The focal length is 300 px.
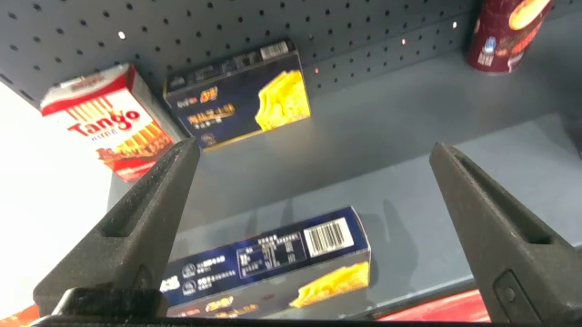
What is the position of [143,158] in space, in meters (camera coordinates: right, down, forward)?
(-0.193, -0.011, 0.395)

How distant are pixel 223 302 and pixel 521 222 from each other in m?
0.19

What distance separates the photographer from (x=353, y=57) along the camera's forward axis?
0.42 m

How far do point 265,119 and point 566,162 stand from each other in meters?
0.35

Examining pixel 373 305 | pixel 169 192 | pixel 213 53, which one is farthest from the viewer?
pixel 213 53

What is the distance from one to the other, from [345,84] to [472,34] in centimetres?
19.4

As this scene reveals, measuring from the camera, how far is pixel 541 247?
2.92 inches

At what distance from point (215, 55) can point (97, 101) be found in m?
0.14

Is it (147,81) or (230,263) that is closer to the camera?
(230,263)

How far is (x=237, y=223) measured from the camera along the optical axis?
35.4cm

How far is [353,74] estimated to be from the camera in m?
0.44

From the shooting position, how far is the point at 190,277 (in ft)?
0.70

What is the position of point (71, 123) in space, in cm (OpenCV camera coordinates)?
(-24.0, -4.7, 32.8)

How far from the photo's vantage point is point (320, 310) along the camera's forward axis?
28.4 centimetres

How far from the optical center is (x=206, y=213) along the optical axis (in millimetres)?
370

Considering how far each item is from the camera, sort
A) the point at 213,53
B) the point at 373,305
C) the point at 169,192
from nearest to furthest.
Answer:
the point at 169,192 → the point at 373,305 → the point at 213,53

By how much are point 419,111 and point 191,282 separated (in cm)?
34.0

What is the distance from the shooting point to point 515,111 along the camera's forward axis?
0.37 metres

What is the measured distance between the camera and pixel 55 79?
340 mm

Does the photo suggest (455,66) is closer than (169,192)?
No

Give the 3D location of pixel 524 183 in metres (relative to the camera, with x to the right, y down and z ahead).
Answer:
(0.245, 0.018, 0.318)

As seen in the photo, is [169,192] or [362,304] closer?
[169,192]

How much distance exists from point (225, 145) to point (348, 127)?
0.565 feet
